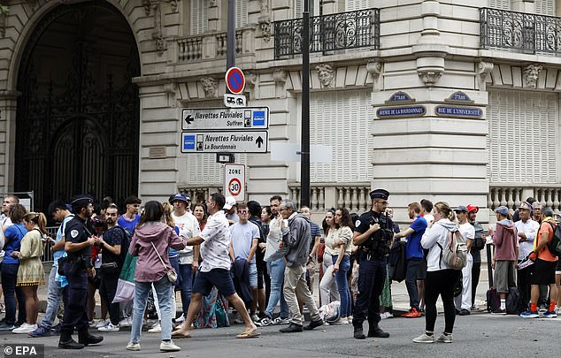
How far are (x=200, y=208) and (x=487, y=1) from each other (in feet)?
35.0

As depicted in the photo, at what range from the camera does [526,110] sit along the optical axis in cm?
2417

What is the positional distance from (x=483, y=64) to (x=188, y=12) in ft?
27.4

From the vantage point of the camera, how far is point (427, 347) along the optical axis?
41.5 ft

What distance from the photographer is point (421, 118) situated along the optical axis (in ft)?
74.2

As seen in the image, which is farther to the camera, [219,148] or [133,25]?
[133,25]

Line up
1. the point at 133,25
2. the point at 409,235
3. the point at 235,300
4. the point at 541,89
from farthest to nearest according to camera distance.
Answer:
the point at 133,25, the point at 541,89, the point at 409,235, the point at 235,300

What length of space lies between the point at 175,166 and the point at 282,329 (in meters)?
13.2

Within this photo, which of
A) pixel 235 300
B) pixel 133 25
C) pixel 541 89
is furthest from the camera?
pixel 133 25

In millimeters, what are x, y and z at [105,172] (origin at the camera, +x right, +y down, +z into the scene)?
(-4947, -175, 30094)

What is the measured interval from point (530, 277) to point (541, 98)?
28.7 feet

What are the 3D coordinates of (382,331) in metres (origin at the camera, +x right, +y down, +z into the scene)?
(1.33, 1.99, 13.80)

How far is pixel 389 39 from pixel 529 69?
3.21 metres

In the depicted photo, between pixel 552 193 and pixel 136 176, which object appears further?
pixel 136 176

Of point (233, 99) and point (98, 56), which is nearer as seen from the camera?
point (233, 99)

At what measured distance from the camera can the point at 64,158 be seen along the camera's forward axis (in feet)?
104

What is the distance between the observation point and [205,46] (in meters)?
26.7

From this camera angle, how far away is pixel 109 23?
33.2 meters

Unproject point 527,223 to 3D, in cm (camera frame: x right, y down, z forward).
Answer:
(407, 73, 1750)

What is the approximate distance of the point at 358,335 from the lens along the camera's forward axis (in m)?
13.5

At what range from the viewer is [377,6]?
77.5 feet

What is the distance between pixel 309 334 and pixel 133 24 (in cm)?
1622

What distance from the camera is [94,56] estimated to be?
32906 mm
